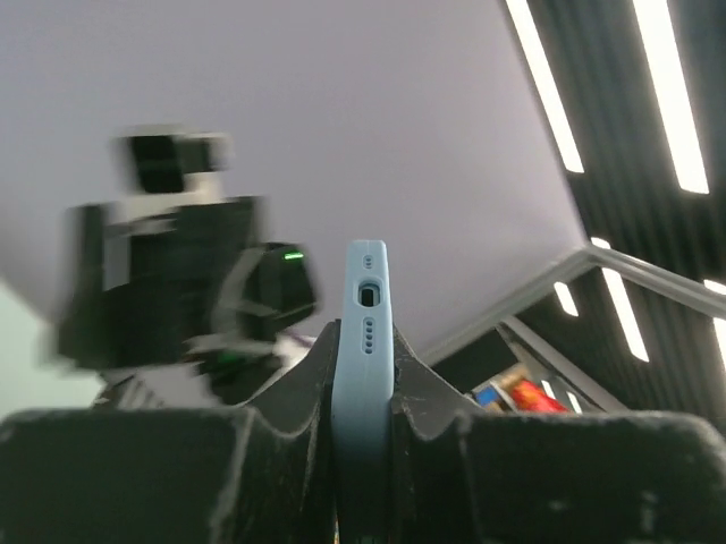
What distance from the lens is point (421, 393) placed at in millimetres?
84

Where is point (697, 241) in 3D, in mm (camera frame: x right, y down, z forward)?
(1693, -172, 2248)

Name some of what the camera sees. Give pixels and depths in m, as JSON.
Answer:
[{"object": "case", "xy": [365, 282], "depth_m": 0.123}]

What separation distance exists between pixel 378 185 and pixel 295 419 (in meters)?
0.77

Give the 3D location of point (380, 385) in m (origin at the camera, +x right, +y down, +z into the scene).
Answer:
(0.003, 0.022, 0.090)

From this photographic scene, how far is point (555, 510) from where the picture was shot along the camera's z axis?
3.0 centimetres

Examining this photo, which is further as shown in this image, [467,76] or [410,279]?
[410,279]

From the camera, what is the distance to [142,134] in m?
0.28

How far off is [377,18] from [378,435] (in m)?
0.78

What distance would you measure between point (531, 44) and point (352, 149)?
250.4cm

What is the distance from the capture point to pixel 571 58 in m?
2.45

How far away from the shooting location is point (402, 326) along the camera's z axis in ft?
3.03

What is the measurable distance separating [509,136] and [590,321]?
11.985 feet

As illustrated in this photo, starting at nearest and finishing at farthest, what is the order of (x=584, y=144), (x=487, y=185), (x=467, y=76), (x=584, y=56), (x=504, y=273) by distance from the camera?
(x=467, y=76) → (x=487, y=185) → (x=504, y=273) → (x=584, y=56) → (x=584, y=144)

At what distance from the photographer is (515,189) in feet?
2.87

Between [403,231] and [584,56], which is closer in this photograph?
[403,231]

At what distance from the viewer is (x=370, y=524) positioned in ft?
0.29

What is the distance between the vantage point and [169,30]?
66.6cm
